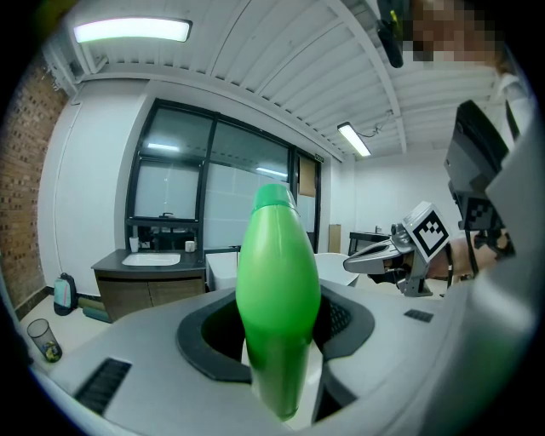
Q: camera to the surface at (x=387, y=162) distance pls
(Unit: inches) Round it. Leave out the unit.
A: 90
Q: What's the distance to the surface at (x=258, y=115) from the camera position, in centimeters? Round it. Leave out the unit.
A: 161
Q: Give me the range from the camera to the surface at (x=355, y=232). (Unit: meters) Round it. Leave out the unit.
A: 2.50
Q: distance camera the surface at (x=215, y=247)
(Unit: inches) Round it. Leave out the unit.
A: 66
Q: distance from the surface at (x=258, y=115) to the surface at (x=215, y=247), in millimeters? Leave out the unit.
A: 2017
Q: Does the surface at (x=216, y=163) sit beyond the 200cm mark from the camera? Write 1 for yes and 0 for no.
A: 0
